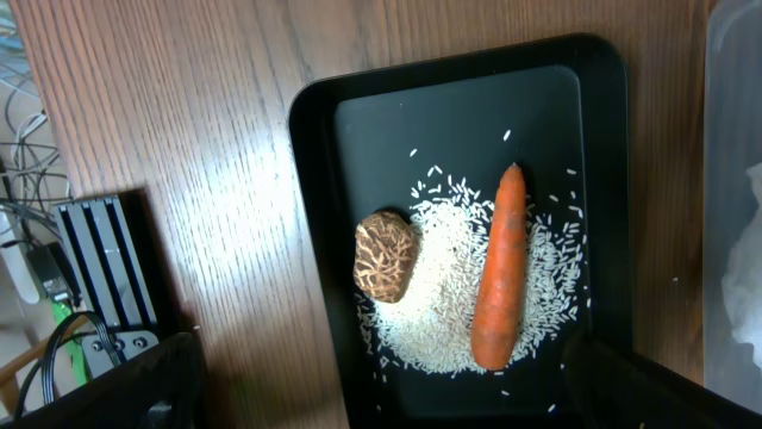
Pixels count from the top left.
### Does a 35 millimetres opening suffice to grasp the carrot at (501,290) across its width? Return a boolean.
True

